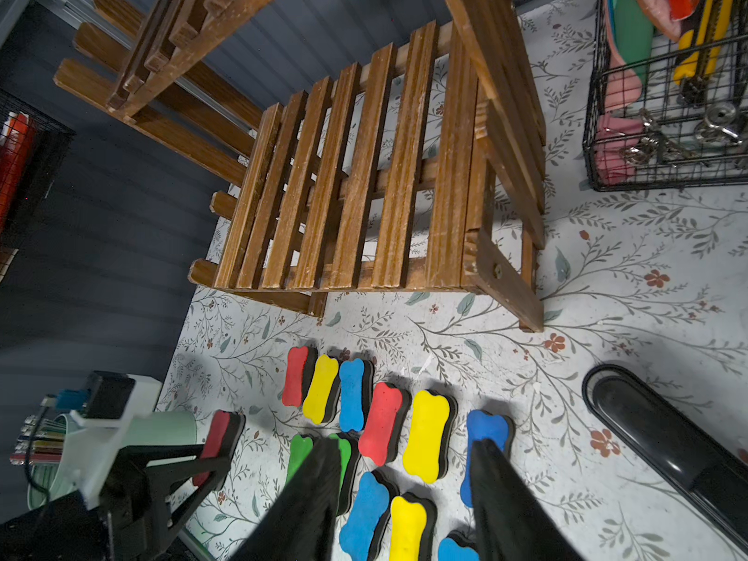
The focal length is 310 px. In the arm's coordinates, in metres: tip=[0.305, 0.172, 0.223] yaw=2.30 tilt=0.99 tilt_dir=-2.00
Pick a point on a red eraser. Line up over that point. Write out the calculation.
Red eraser: at (219, 437)
Going straight down, the gripper lands at: (543, 434)
Gap right in the picture ≈ -0.311 m
Gap up in the picture ≈ -0.008 m
Picture right, in the arm's axes = (cos(yaw), sin(yaw)) = (cos(2.30), sin(2.30)) = (-0.666, 0.746)
Picture up, in the arm's axes = (-sin(yaw), cos(yaw)) = (-0.746, -0.666)
Move = gap right × picture right + gap up × picture up = -0.311 × (-0.666, 0.746) + (-0.008) × (-0.746, -0.666) = (0.213, -0.227) m
New position = tip + move = (0.305, 0.172) + (0.213, -0.227) = (0.518, -0.055) m
Distance to move = √(0.213² + (-0.227)²) = 0.311 m
Lined up already (within 0.02 m)? 0.311 ≥ 0.02, so no
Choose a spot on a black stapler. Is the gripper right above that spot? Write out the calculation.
Black stapler: at (692, 462)
Going straight down, the gripper lands at: (543, 434)
Gap right in the picture ≈ 0.086 m
Gap up in the picture ≈ -0.010 m
Picture right, in the arm's axes = (cos(yaw), sin(yaw)) = (cos(2.30), sin(2.30)) = (-0.666, 0.746)
Picture up, in the arm's axes = (-sin(yaw), cos(yaw)) = (-0.746, -0.666)
Move = gap right × picture right + gap up × picture up = 0.086 × (-0.666, 0.746) + (-0.010) × (-0.746, -0.666) = (-0.050, 0.071) m
New position = tip + move = (0.305, 0.172) + (-0.050, 0.071) = (0.255, 0.243) m
Distance to move = √((-0.050)² + 0.071²) = 0.087 m
Lined up (within 0.02 m)? 0.087 ≥ 0.02, so no
